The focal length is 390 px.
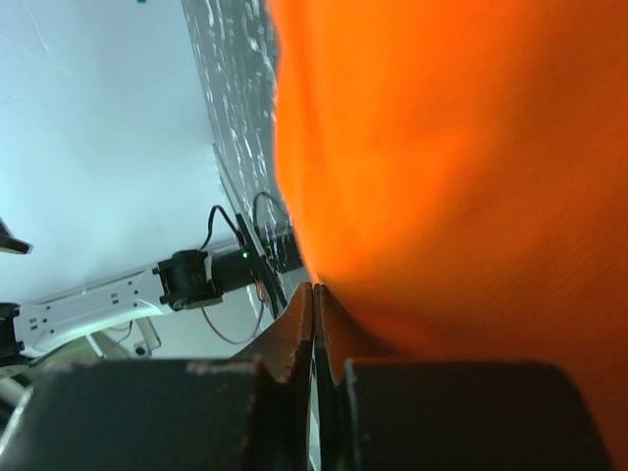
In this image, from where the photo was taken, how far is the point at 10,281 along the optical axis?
83.8cm

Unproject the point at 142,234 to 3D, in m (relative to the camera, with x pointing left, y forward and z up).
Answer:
(0.411, 0.898, 0.013)

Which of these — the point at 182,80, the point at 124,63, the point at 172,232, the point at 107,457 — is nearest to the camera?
the point at 107,457

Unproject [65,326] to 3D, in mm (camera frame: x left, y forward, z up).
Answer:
(347, 523, -119)

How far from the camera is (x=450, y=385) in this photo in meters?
0.033

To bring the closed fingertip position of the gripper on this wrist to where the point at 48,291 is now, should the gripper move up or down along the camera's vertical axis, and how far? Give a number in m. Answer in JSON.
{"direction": "down", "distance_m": 0.104}

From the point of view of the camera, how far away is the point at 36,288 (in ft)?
2.882

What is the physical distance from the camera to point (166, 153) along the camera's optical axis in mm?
783

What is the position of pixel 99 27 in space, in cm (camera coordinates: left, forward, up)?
(34.3, 59.6, 33.2)

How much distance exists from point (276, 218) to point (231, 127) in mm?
165

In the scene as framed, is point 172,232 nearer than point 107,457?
No

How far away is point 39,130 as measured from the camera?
0.664 metres

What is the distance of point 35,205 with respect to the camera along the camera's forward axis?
2.456 ft

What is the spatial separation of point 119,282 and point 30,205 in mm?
353

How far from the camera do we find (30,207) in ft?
2.451

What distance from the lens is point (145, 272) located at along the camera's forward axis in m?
0.568

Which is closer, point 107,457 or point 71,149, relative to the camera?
point 107,457

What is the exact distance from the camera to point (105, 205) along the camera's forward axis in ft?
2.660

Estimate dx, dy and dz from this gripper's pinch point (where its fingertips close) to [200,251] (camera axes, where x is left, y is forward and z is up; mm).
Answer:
(182, 453, 1)

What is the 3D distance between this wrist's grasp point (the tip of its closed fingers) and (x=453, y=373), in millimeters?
117

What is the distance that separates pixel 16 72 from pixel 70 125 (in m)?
0.104

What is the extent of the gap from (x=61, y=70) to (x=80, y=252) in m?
0.409

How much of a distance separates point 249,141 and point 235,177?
22.2 cm

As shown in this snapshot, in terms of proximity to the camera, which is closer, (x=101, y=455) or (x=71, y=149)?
(x=101, y=455)

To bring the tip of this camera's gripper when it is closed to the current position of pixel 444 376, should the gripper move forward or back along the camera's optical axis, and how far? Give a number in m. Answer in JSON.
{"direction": "back", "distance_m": 0.116}

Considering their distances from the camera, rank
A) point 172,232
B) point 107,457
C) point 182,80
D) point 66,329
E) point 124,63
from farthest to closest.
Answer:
point 172,232 > point 182,80 > point 124,63 > point 66,329 > point 107,457

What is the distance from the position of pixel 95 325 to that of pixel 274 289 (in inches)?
10.15
